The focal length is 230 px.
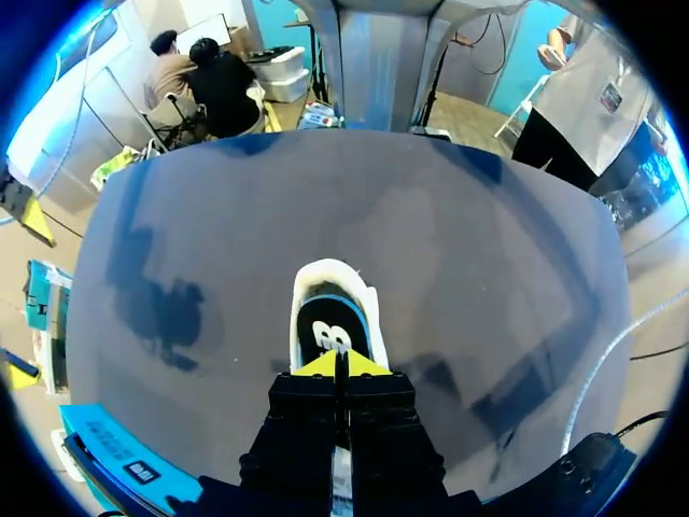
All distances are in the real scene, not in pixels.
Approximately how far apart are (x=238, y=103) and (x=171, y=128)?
75.6 cm

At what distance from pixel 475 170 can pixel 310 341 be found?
1.247ft

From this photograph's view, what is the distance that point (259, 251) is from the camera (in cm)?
29.6

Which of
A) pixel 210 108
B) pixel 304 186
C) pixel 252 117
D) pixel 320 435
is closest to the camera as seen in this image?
pixel 320 435

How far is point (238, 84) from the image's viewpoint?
0.975 meters

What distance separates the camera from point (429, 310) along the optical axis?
0.262 metres

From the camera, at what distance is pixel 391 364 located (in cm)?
24.4

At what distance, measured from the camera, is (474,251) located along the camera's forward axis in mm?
284

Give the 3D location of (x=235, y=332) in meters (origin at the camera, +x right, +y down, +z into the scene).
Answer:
(-0.139, 0.089, 0.262)

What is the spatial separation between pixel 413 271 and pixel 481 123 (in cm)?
204.2

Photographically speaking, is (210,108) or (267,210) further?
(210,108)

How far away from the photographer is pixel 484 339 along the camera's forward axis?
24.4 centimetres

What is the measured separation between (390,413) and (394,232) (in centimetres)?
25.4

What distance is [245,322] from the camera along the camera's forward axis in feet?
0.872

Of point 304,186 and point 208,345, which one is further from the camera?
point 304,186

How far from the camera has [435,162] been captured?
33.7 cm

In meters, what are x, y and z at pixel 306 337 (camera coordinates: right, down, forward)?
(-0.028, 0.057, 0.169)

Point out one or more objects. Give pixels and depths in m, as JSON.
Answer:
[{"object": "shoe", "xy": [323, 275], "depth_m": 0.160}, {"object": "insole", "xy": [327, 330], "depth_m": 0.164}]
